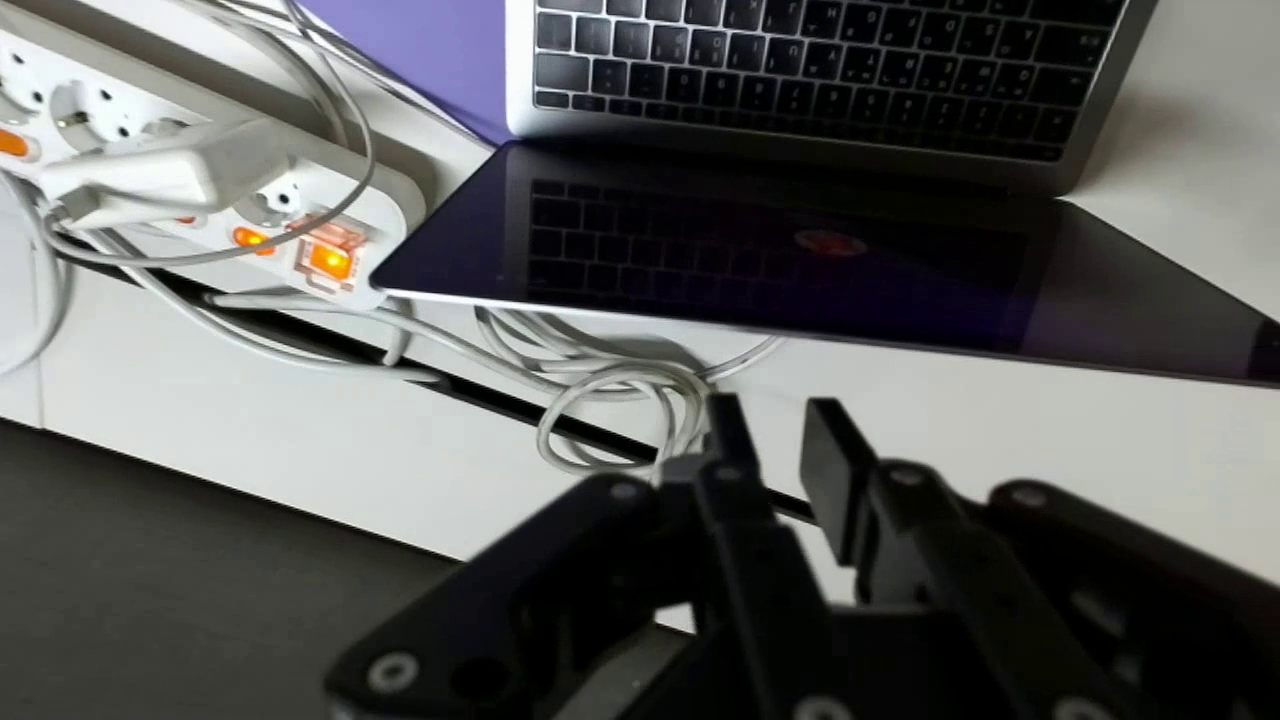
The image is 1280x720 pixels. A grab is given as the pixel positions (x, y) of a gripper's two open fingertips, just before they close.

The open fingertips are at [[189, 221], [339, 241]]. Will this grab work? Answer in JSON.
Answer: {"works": false, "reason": "blocked"}

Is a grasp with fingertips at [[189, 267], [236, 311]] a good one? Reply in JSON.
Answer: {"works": false, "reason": "misses"}

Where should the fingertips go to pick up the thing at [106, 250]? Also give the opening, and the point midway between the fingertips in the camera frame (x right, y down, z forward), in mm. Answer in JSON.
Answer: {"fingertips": [[154, 217], [193, 275]], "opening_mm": 39, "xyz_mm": [-277, -69, 433]}

